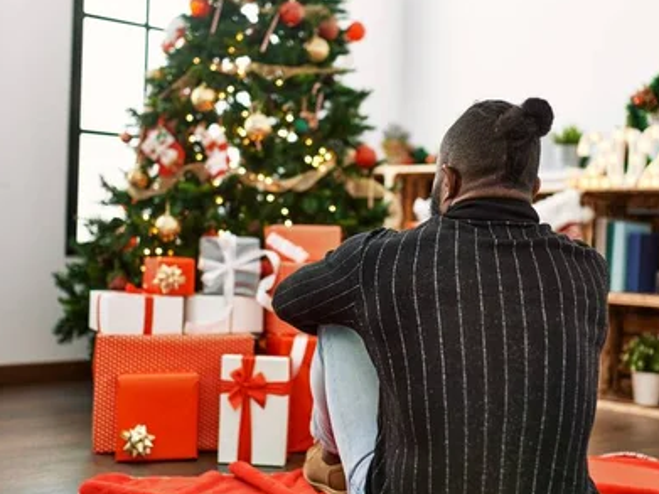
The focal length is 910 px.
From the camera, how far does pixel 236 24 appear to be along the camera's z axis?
3677mm

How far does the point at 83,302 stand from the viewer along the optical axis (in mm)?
3941

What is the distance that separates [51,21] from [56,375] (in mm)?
1635

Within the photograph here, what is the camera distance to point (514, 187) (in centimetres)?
135

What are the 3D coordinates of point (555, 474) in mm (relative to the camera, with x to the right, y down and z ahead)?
(318, 321, 1262)

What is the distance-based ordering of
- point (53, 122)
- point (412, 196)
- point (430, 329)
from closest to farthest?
1. point (430, 329)
2. point (53, 122)
3. point (412, 196)

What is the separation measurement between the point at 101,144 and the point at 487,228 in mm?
3494

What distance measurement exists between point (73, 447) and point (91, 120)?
2.02 m

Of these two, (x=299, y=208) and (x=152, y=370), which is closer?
(x=152, y=370)

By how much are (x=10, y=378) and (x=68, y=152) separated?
41.9 inches

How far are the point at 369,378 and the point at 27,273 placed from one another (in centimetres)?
306

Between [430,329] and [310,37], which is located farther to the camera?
[310,37]

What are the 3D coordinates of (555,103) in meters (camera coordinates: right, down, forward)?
(1.20, -0.76, 4.78)

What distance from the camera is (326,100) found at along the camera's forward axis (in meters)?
3.76

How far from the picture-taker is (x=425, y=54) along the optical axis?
551 cm

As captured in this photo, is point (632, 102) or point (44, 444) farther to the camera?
point (632, 102)

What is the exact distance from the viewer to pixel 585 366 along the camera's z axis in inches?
51.0

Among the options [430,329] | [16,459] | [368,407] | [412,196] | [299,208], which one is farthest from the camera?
[412,196]

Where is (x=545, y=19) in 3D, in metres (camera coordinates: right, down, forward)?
(1.17, -1.23, 4.84)

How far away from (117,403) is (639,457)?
65.9 inches

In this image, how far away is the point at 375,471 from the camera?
1.38 m

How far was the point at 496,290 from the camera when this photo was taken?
1.25 meters

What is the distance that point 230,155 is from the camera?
358cm
